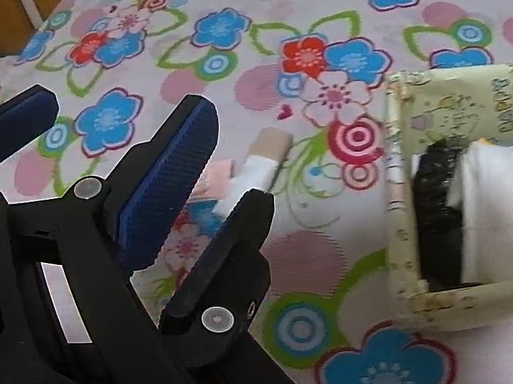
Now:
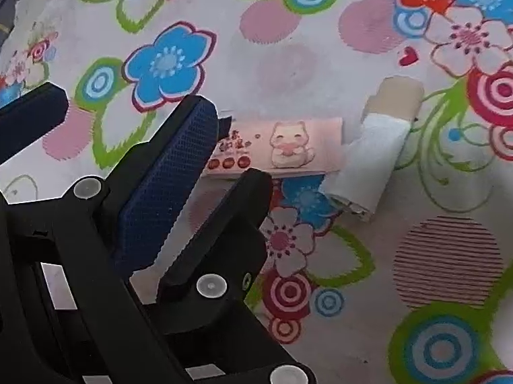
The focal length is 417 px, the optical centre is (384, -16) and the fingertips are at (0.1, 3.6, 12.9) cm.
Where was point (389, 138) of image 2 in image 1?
[261, 173]
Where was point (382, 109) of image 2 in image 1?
[258, 152]
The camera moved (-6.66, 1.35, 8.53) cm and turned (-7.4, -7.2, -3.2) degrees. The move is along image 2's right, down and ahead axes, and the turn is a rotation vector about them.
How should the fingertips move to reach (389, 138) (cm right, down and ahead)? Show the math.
Same point in image 1: (261, 173)
Lens distortion: too large to triangulate
Estimated depth ≈ 22.7 cm
Right of the camera ≈ 0.3 cm
Down from the camera ≈ 8.8 cm
Offset = (right, down, depth) - fingertips = (0.3, 8.8, 22.7) - (0.1, 3.6, 12.9) = (0.2, 5.2, 9.8) cm
Is that point where the fingertips would close? no
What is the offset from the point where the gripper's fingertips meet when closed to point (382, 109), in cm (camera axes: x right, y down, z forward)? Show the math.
Same point in image 1: (258, 152)
Lens distortion: too large to triangulate
Estimated depth ≈ 24.4 cm
Right of the camera ≈ -0.1 cm
Down from the camera ≈ 7.6 cm
Offset = (right, down, depth) - fingertips = (-0.1, 7.6, 24.4) - (0.1, 3.6, 12.9) = (-0.2, 4.0, 11.5) cm
Is that point where the fingertips would close? no
